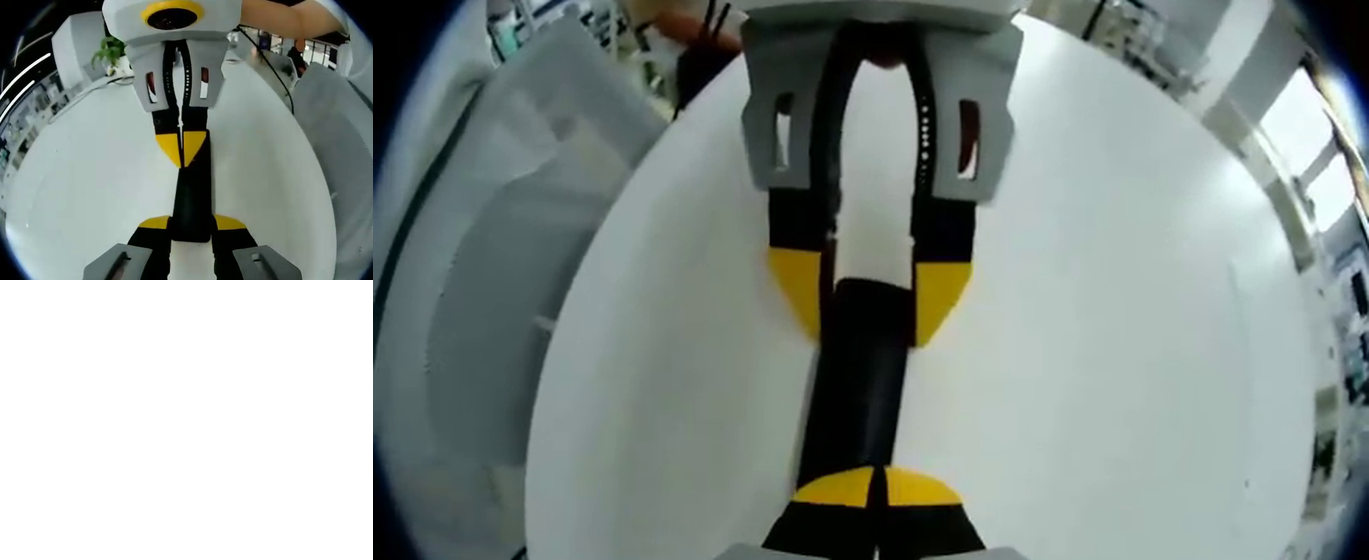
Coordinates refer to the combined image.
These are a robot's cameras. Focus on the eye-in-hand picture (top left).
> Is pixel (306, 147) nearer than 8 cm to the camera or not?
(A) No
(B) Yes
(A)
